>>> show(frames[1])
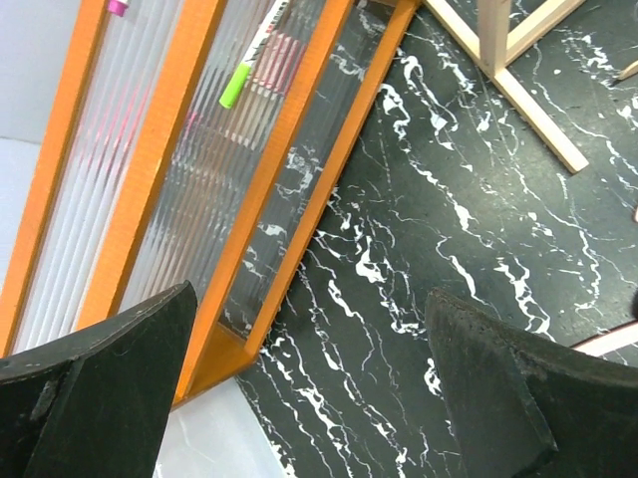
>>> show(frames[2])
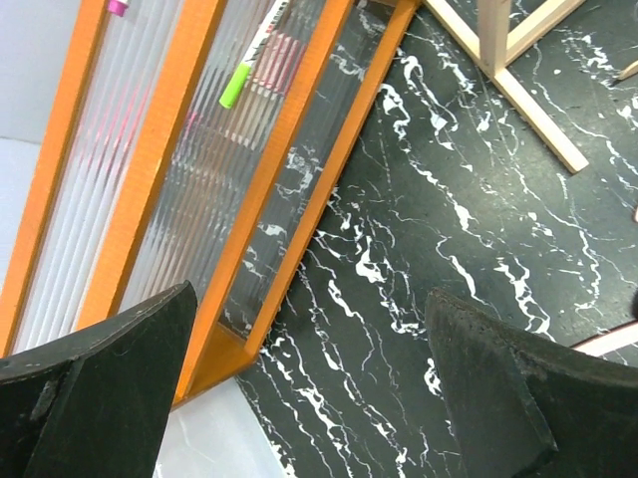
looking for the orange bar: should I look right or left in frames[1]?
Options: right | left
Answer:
left
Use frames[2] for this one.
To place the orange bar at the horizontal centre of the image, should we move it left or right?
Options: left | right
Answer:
right
